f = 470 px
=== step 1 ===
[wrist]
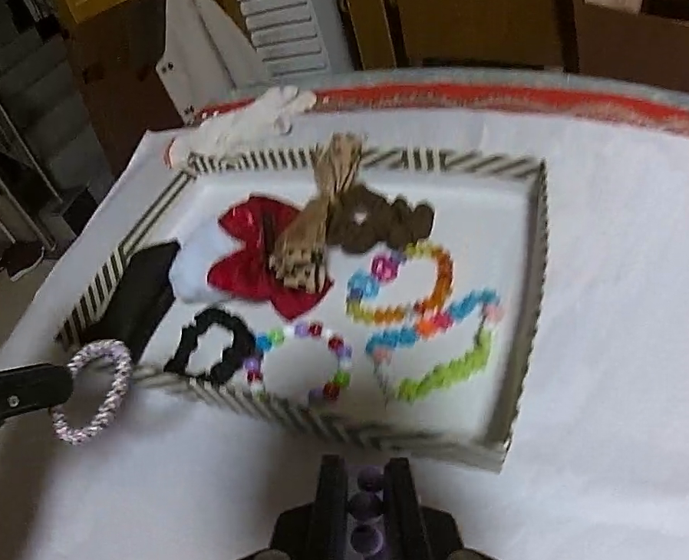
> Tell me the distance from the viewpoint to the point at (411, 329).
~0.282 metres.
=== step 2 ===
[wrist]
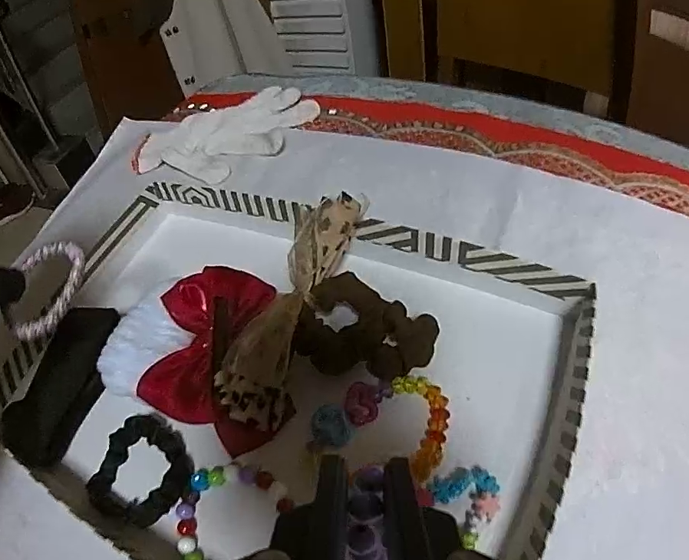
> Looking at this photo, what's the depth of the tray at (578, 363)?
~0.214 metres.
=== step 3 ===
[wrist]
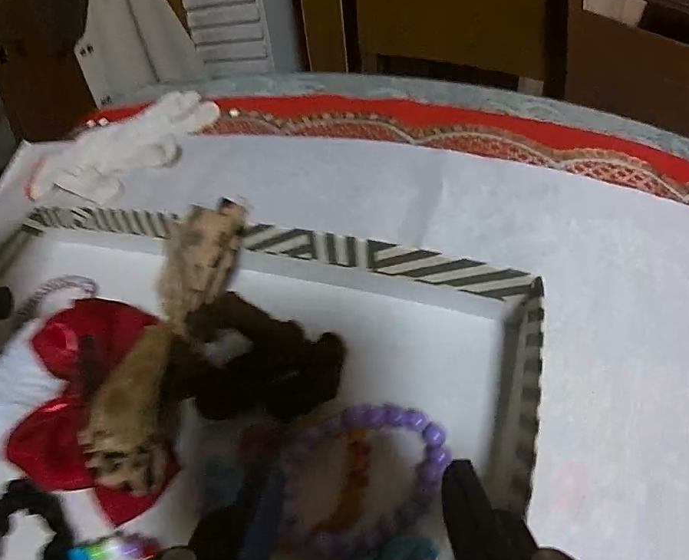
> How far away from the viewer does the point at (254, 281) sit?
~0.251 metres.
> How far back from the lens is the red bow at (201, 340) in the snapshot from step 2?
~0.251 metres.
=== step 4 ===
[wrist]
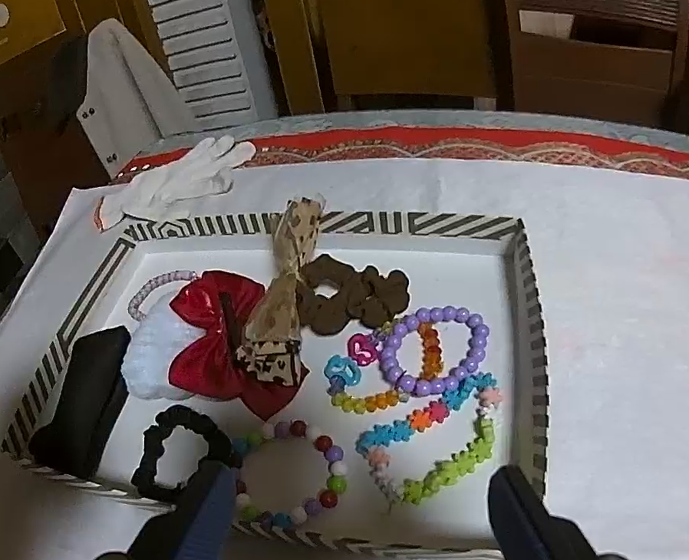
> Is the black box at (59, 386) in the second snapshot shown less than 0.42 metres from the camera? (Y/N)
Y.
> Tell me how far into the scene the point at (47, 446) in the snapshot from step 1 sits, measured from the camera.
~0.290 metres.
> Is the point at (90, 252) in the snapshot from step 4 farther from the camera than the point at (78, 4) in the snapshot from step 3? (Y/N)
N.
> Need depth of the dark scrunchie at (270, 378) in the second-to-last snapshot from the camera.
~0.195 metres.
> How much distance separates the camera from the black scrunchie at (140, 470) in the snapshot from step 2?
~0.232 metres.
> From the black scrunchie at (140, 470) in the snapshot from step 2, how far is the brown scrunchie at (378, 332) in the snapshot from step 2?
~0.156 metres.
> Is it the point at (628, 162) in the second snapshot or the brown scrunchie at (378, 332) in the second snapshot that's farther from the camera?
The point at (628, 162) in the second snapshot.
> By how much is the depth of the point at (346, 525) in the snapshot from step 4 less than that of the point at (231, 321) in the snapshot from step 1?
0.097 metres.
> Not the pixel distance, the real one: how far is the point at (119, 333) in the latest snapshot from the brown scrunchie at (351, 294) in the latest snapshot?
~0.162 metres.
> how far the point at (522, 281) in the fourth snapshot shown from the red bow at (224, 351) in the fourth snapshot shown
~0.196 metres.
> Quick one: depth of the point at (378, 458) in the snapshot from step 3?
~0.182 metres.
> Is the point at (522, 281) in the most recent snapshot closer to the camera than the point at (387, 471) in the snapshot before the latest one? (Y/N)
N.
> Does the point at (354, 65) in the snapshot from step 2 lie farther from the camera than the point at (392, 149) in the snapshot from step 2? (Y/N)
Y.
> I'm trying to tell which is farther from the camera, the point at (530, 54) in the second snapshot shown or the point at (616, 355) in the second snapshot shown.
The point at (530, 54) in the second snapshot shown.
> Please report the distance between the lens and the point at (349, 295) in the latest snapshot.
~0.305 metres.
